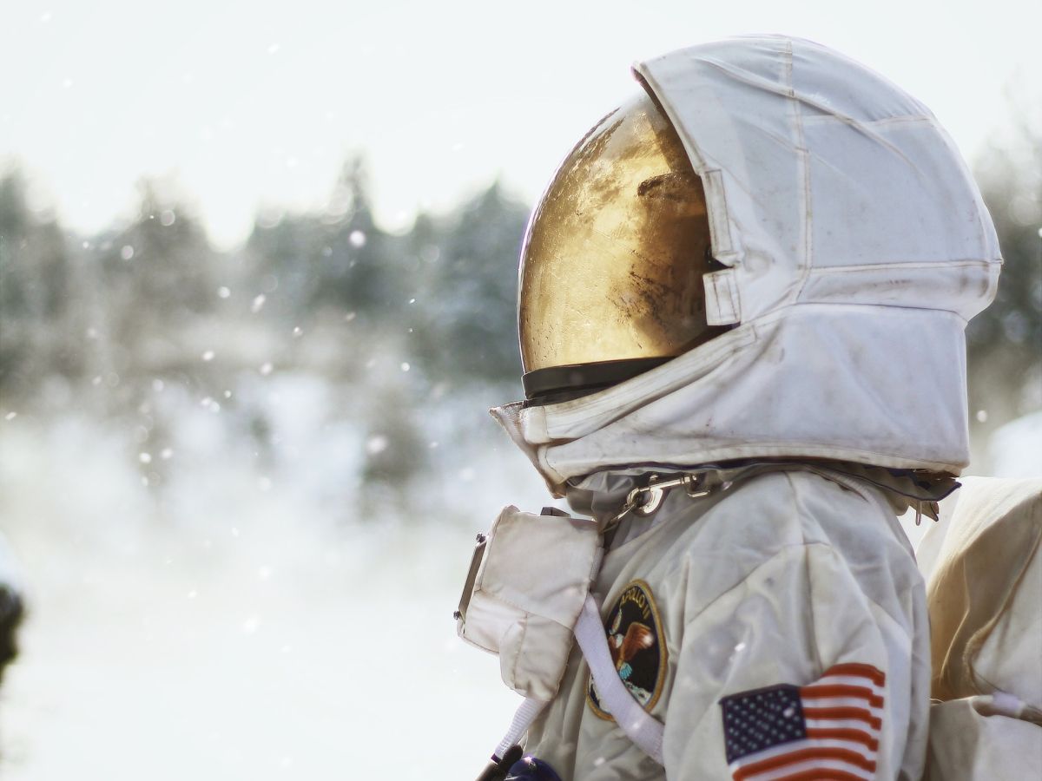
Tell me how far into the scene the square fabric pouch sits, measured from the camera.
Approximately 1.28 metres.

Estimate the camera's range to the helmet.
Approximately 1.30 metres.

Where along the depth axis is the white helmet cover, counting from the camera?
Approximately 1.21 metres.

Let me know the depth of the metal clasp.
Approximately 1.31 metres.

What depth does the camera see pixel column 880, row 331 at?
Approximately 1.23 metres.

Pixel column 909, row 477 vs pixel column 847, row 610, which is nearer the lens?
Pixel column 847, row 610.

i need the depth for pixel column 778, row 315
Approximately 1.22 metres.

